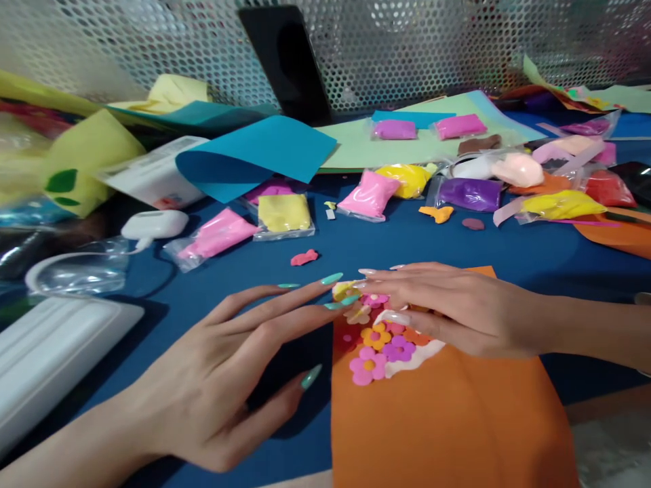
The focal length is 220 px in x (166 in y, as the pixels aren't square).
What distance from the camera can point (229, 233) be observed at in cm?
27.2

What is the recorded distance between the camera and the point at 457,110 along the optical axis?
0.33 m

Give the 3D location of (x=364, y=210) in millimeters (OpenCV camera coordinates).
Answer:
(43, -48, 233)

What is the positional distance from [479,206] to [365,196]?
0.13 meters

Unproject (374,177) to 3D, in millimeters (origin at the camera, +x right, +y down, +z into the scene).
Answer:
(53, -96, 229)

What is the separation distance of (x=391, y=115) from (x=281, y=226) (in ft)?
1.10

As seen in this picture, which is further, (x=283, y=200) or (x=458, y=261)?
(x=283, y=200)

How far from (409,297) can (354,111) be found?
480 mm

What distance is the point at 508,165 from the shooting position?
0.641ft

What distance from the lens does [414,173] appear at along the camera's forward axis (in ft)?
0.76

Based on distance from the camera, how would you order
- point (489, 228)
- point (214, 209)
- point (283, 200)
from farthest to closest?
1. point (214, 209)
2. point (283, 200)
3. point (489, 228)

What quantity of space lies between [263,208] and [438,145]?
27.4 centimetres

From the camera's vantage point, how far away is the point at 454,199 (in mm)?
217

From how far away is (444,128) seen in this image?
287mm

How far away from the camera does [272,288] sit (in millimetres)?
174

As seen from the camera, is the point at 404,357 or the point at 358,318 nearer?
the point at 404,357

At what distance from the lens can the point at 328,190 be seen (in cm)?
29.1

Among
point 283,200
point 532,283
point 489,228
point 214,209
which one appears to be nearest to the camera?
point 532,283

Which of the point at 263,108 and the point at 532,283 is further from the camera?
the point at 263,108

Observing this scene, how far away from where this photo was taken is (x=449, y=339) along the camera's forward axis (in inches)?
4.41

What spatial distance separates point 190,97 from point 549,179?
20.36 inches

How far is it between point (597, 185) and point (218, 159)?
16.68 inches

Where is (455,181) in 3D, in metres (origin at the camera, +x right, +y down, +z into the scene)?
(0.149, -0.098, 0.221)
